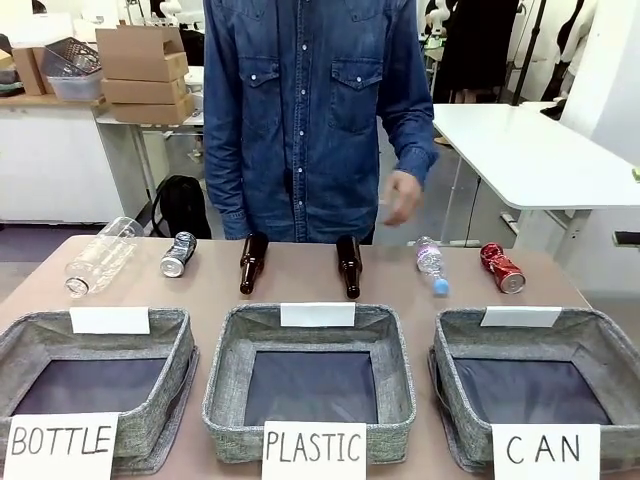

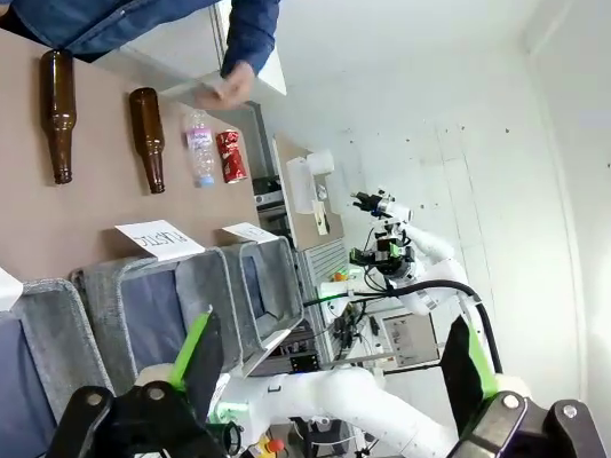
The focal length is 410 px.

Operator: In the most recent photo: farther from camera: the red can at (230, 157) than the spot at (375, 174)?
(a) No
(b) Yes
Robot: (a)
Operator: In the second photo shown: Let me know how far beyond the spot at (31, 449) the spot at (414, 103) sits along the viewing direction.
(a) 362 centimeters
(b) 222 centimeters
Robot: (b)
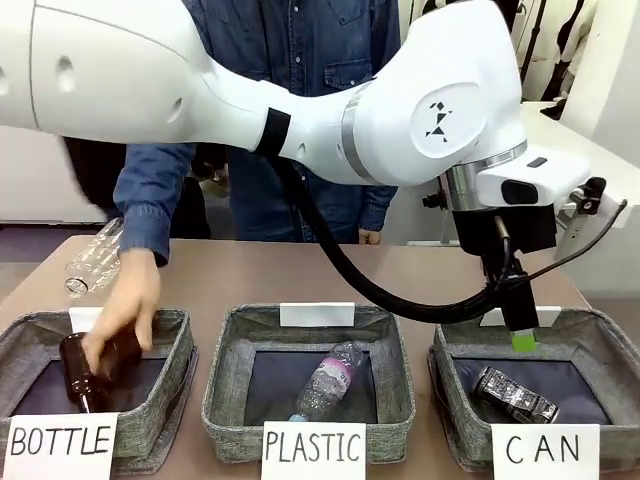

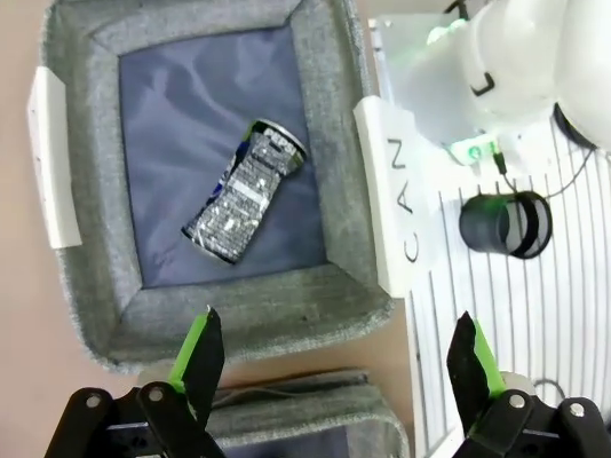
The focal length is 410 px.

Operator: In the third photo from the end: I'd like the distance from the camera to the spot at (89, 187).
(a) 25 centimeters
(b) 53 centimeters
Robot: (b)
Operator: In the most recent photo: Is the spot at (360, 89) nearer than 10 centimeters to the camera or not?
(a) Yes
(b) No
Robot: (b)
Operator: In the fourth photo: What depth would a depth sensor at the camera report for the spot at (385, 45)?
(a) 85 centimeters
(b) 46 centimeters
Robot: (b)
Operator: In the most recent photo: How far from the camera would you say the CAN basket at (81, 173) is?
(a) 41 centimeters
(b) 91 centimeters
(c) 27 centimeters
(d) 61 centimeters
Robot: (c)
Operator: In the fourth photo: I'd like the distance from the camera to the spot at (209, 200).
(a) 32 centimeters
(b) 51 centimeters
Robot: (a)
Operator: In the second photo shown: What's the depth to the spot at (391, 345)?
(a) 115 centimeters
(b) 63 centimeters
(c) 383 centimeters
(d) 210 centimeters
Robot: (d)
